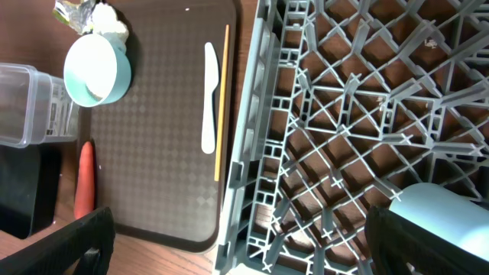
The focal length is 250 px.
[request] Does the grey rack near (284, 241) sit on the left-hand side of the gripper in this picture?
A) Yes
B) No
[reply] B
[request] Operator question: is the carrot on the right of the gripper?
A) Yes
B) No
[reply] B
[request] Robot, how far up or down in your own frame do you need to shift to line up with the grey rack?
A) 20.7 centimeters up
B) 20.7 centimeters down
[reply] B
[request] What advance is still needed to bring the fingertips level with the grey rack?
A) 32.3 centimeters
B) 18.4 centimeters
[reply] B
